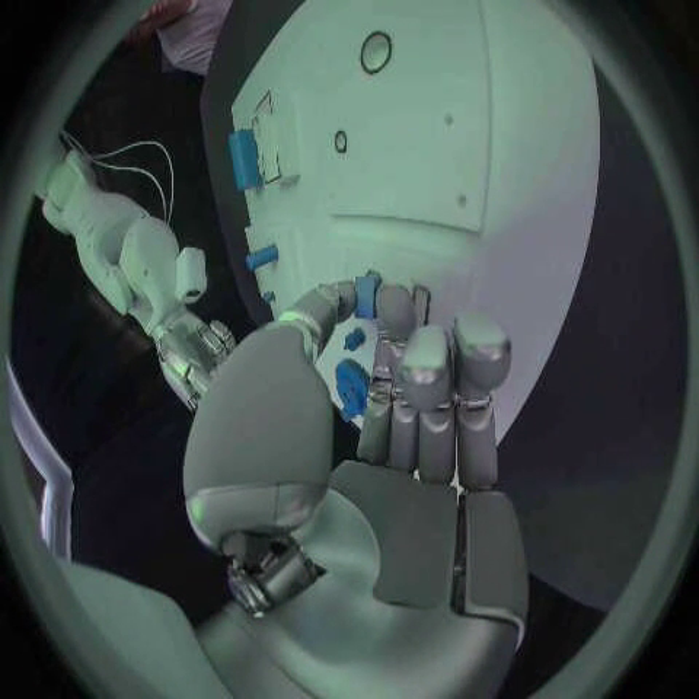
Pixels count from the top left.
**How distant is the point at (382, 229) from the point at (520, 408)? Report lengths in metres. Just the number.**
0.130

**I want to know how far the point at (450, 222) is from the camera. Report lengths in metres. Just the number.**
0.083

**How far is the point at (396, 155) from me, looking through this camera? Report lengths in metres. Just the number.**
0.084

